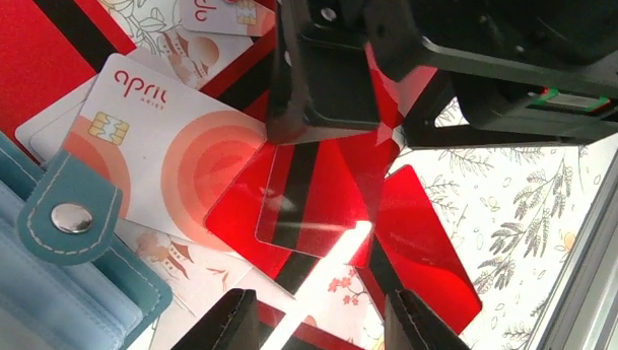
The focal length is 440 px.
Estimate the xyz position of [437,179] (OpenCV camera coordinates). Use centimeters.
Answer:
(6.5, 0.2, 22.0)

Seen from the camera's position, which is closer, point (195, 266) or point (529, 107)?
point (529, 107)

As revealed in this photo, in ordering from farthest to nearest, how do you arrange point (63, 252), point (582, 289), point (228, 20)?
point (582, 289) > point (228, 20) > point (63, 252)

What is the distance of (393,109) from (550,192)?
0.12m

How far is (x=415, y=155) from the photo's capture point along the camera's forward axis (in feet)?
0.71

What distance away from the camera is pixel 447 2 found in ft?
0.30

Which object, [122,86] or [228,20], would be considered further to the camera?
[228,20]

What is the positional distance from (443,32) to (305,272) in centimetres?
12.2

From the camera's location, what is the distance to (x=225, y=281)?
0.554 ft

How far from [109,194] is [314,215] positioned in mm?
85

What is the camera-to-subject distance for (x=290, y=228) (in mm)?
182

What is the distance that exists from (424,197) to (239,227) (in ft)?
0.31

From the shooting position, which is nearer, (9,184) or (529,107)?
(529,107)

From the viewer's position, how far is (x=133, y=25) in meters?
0.16

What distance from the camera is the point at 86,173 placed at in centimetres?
12.9

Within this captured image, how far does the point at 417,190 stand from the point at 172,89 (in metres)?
0.12

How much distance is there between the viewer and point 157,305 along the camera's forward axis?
0.15 metres

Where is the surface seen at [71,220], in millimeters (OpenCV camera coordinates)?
(-62, 12, 116)

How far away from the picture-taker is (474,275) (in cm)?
22.5

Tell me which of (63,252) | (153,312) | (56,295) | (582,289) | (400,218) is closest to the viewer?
(63,252)

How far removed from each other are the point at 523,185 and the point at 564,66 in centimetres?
16.0

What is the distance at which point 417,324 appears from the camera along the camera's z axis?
75 mm

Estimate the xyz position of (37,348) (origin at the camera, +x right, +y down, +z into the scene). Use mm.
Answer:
(-86, 55, 142)
